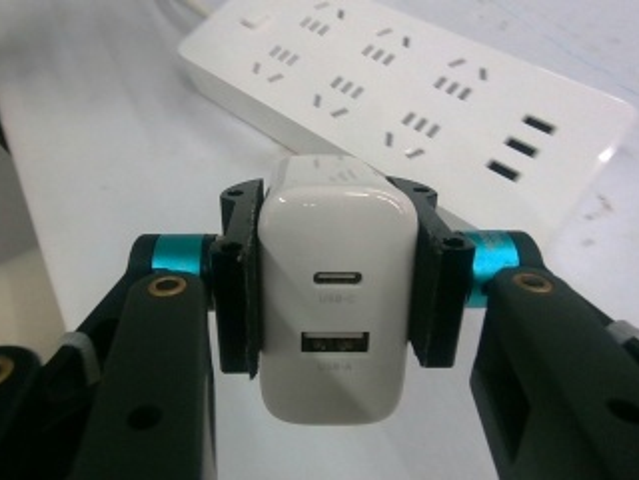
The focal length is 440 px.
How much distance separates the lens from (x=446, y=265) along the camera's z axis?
85mm

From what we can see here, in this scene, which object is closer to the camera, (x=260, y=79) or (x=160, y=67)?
(x=260, y=79)

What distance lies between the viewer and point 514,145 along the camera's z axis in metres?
0.187

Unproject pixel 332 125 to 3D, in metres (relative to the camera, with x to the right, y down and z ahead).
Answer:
(0.006, -0.054, 0.205)

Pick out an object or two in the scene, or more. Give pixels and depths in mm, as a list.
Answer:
- white USB charger (332, 291): 95 mm
- white power strip (410, 85): 208 mm

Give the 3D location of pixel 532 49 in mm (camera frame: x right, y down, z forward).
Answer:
(117, -106, 247)

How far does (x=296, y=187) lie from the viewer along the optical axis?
91 millimetres

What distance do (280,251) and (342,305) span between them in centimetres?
1.8

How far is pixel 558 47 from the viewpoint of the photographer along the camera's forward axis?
24.6 cm

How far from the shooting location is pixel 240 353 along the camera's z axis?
88 millimetres

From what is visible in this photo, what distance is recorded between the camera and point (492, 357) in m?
0.079

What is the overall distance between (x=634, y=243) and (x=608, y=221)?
13mm

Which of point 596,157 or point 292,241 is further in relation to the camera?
point 596,157

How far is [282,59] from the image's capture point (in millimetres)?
227

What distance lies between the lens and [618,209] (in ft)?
0.660

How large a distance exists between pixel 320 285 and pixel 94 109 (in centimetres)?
25.0

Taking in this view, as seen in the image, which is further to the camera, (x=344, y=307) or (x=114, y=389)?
(x=344, y=307)

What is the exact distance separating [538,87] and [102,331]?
20.1 cm
